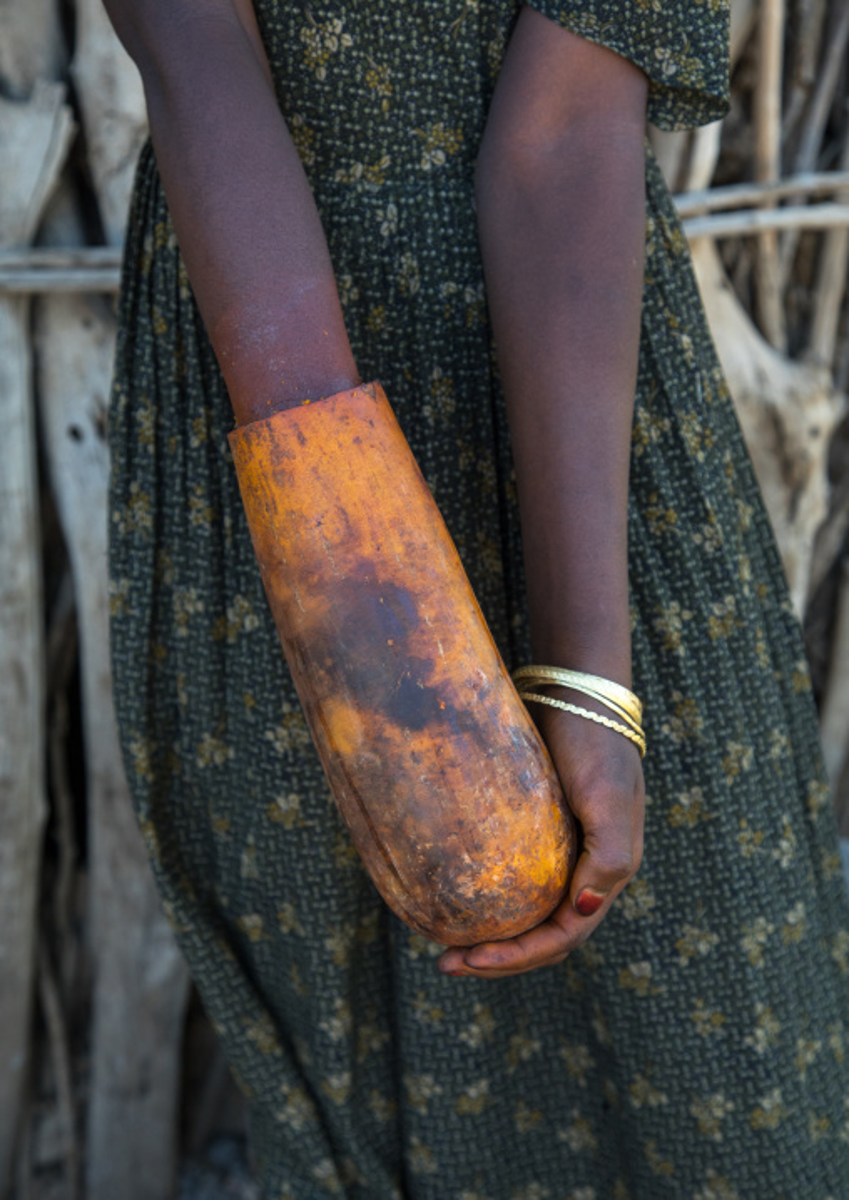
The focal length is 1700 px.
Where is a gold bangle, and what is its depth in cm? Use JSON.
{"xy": [590, 716], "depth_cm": 80.7}
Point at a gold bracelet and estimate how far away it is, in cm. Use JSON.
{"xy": [584, 686], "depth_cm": 81.3}
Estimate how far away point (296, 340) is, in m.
0.758
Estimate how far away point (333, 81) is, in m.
0.877
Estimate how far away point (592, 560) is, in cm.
83.6
